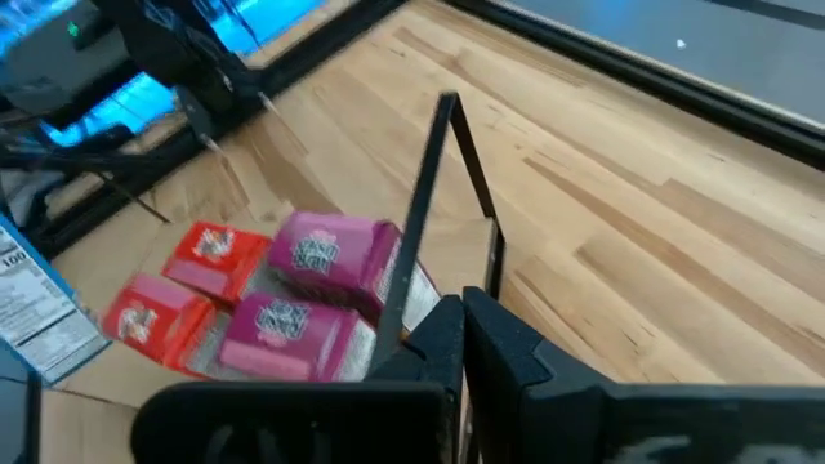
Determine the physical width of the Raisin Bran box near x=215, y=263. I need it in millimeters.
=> about 44 mm
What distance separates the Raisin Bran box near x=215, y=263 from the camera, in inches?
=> about 9.9 in
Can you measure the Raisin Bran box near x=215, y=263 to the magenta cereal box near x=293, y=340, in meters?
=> about 0.089 m
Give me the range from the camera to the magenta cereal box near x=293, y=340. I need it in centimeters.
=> about 20.0 cm
